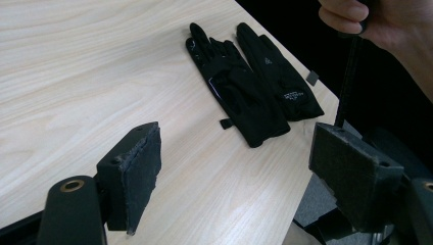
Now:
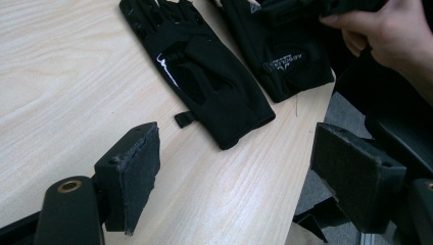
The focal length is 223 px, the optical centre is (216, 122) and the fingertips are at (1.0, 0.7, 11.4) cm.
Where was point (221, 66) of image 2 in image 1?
[252, 89]
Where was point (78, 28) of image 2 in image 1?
[160, 56]
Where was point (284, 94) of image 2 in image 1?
[295, 114]
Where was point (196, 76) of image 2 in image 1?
[235, 95]
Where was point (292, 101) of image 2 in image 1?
[301, 123]
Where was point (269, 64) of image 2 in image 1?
[283, 95]
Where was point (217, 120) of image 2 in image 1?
[249, 126]
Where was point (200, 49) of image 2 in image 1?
[238, 76]
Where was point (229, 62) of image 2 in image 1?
[258, 87]
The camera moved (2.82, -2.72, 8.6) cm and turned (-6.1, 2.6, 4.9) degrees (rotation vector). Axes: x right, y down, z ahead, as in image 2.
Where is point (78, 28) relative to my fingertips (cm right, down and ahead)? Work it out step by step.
Match in image 1: (160, 56)
Lens distortion: small
Without the rotation = (160, 56) rotated by (6.1, -2.6, -4.9) degrees = (140, 34)
Parallax in x = 140 - 78 = 62 px
Pixels from centre = 140 - 216 = -76 px
Depth = (focal length * move right - pixels from centre * move ahead) / parallax = (223 * 2.82 - (-76) * 8.6) / 62 = (628.86 - (-653.6)) / 62 = 1282.46 / 62 = 20.7 cm
Right of the camera ~ -13.1 cm
Down from the camera ~ -8.9 cm
From the fingertips = (right, down, depth) - fingertips = (-13.1, -8.9, 20.7) - (1.0, 0.7, 11.4) = (-14.1, -9.6, 9.3) cm
Would closing now pinch that exact spot? no
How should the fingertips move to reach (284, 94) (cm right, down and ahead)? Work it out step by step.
Match in image 1: (295, 114)
Lens distortion: small
Without the rotation = (295, 114) rotated by (6.1, -2.6, -4.9) degrees = (283, 84)
Parallax in y = 84 - 94 = -10 px
Pixels from centre = 84 - 122 = -38 px
Depth = (focal length * move down - pixels from centre * move ahead) / parallax = (223 * (-2.72) - (-38) * 8.6) / (-10) = (-606.56 - (-326.8)) / (-10) = -279.76 / (-10) = 28.0 cm
Right of the camera = (x - centre x) * depth / focal length = (284 - 216) * 28.0 / 223 = 8.5 cm
Down from the camera = (y - centre y) * depth / focal length = (94 - 122) * 28.0 / 223 = -3.5 cm
From the fingertips = (right, down, depth) - fingertips = (8.5, -3.5, 28.0) - (1.0, 0.7, 11.4) = (7.5, -4.2, 16.6) cm
Would closing now pinch that exact spot? no
